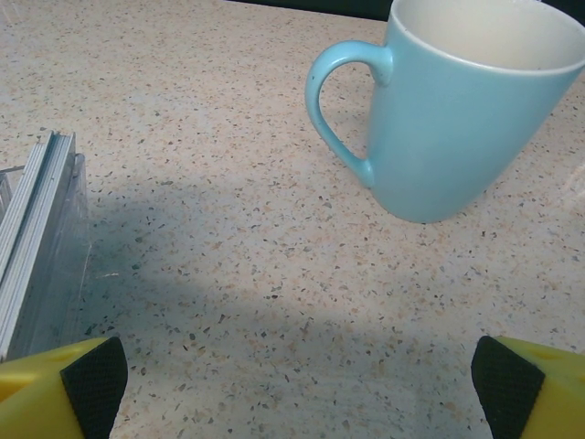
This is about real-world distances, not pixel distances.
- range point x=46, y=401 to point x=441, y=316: 0.167 m
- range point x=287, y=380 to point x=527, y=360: 0.106 m
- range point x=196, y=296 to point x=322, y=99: 0.191 m
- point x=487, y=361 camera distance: 0.087 m
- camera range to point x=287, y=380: 0.157 m
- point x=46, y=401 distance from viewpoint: 0.066 m
